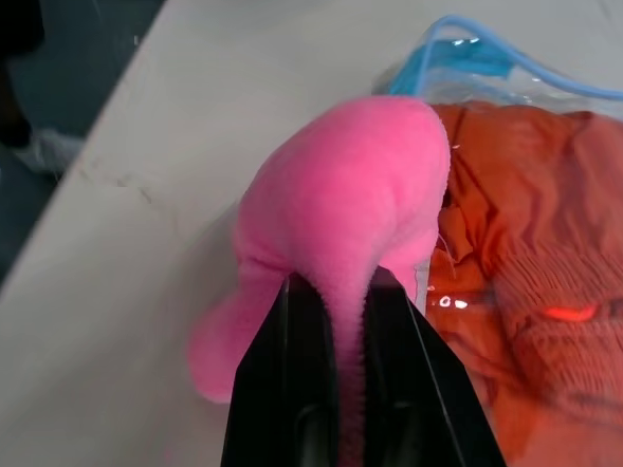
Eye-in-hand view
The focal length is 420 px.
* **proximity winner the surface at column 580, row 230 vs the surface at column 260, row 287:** The surface at column 260, row 287.
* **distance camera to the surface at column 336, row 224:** 7.6 centimeters.
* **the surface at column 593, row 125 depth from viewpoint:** 26.7 centimeters.
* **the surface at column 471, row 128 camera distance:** 24.0 centimeters.
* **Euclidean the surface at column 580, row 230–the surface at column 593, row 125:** 8.7 centimeters.
